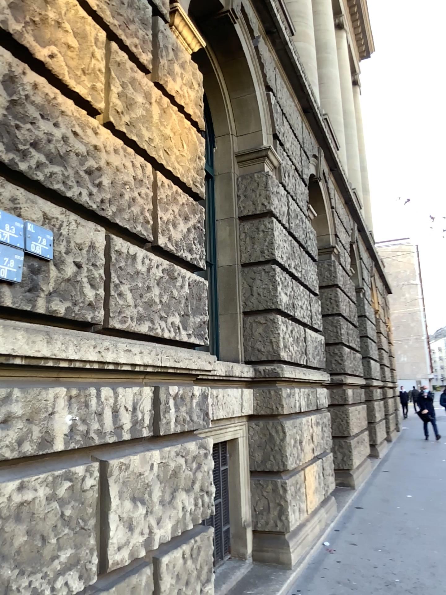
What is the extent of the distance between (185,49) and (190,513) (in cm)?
295

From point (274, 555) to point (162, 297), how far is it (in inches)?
117

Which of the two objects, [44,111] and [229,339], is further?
[229,339]

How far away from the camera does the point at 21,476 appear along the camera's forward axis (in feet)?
5.46

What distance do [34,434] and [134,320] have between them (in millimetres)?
809

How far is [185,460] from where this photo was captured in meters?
2.74

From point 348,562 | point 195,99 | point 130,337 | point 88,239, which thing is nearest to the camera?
point 88,239

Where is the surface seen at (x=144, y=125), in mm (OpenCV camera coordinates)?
(-431, -914, 2729)

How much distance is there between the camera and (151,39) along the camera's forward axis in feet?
9.51

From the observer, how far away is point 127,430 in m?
2.26

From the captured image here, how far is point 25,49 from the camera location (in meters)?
1.92

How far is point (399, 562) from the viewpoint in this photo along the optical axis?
450cm

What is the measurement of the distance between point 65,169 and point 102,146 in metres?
0.35

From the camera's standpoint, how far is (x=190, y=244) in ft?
10.5

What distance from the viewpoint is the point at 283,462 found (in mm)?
4938

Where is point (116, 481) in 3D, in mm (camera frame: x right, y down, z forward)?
(-457, 819, 2131)

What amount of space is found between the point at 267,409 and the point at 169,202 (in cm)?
261

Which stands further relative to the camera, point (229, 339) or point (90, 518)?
point (229, 339)

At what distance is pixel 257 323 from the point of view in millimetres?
4867

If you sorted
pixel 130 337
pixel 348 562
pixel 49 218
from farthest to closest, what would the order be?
1. pixel 348 562
2. pixel 130 337
3. pixel 49 218

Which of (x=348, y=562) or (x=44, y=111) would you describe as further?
(x=348, y=562)

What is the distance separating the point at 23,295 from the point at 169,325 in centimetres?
113

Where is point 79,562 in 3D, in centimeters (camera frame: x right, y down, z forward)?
(-54, 103, 187)
